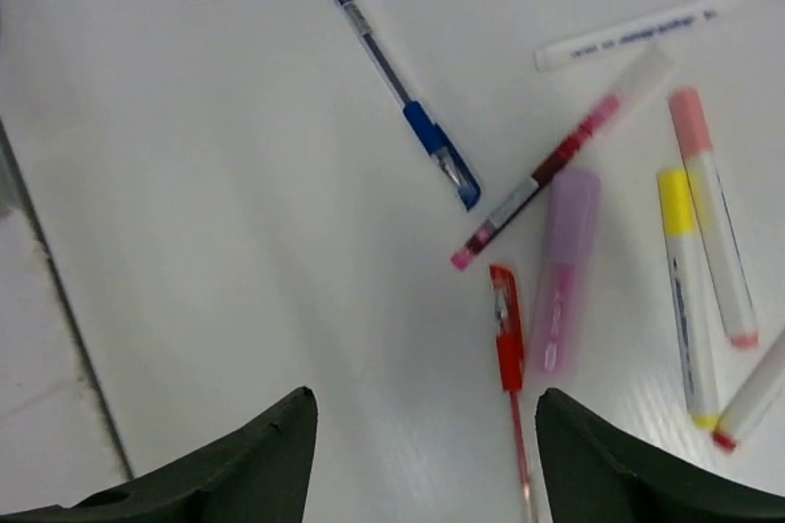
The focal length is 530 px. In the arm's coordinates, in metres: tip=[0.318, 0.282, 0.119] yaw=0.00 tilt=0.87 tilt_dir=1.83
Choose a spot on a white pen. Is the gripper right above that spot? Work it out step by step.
White pen: pixel (675, 198)
Spot straight below the gripper: (497, 361)
Offset right in the image ≈ 0.084 m
Offset up in the image ≈ 0.078 m
Image right, in the arm's axes = (cos(yaw), sin(yaw)) = (cos(0.00), sin(0.00)) = (1.000, 0.000)
Image up, in the arm's axes = (-sin(yaw), cos(yaw)) = (0.000, 1.000)
Move = offset right · image right + offset up · image up = 0.084 · (1.000, 0.000) + 0.078 · (0.000, 1.000) = (0.084, 0.078) m
Goal = tip + move = (0.318, 0.282) + (0.084, 0.078) = (0.402, 0.360) m
Length of the move = √(0.084² + 0.078²) = 0.115 m
Lined up (within 0.02 m)? 0.115 ≥ 0.02, so no
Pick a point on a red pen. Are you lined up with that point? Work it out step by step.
Red pen: pixel (510, 336)
Spot straight below the gripper: (497, 361)
Offset right in the image ≈ 0.006 m
Offset up in the image ≈ 0.013 m
Image right, in the arm's axes = (cos(yaw), sin(yaw)) = (cos(0.00), sin(0.00)) = (1.000, 0.000)
Image up, in the arm's axes = (-sin(yaw), cos(yaw)) = (0.000, 1.000)
Move = offset right · image right + offset up · image up = 0.006 · (1.000, 0.000) + 0.013 · (0.000, 1.000) = (0.006, 0.013) m
Goal = tip + move = (0.318, 0.282) + (0.006, 0.013) = (0.324, 0.295) m
Length of the move = √(0.006² + 0.013²) = 0.014 m
Lined up (within 0.02 m)? 0.014 < 0.02, so yes
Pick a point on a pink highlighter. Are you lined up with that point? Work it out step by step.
Pink highlighter: pixel (575, 192)
Spot straight below the gripper: (497, 361)
Offset right in the image ≈ 0.039 m
Offset up in the image ≈ 0.083 m
Image right, in the arm's axes = (cos(yaw), sin(yaw)) = (cos(0.00), sin(0.00)) = (1.000, 0.000)
Image up, in the arm's axes = (-sin(yaw), cos(yaw)) = (0.000, 1.000)
Move = offset right · image right + offset up · image up = 0.039 · (1.000, 0.000) + 0.083 · (0.000, 1.000) = (0.039, 0.083) m
Goal = tip + move = (0.318, 0.282) + (0.039, 0.083) = (0.357, 0.365) m
Length of the move = √(0.039² + 0.083²) = 0.092 m
Lined up (within 0.02 m)? 0.092 ≥ 0.02, so no
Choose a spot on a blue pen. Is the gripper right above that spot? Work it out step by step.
Blue pen: pixel (430, 133)
Spot straight below the gripper: (497, 361)
Offset right in the image ≈ -0.035 m
Offset up in the image ≈ 0.120 m
Image right, in the arm's axes = (cos(yaw), sin(yaw)) = (cos(0.00), sin(0.00)) = (1.000, 0.000)
Image up, in the arm's axes = (-sin(yaw), cos(yaw)) = (0.000, 1.000)
Move = offset right · image right + offset up · image up = -0.035 · (1.000, 0.000) + 0.120 · (0.000, 1.000) = (-0.035, 0.120) m
Goal = tip + move = (0.318, 0.282) + (-0.035, 0.120) = (0.283, 0.402) m
Length of the move = √((-0.035)² + 0.120²) = 0.125 m
Lined up (within 0.02 m)? 0.125 ≥ 0.02, so no
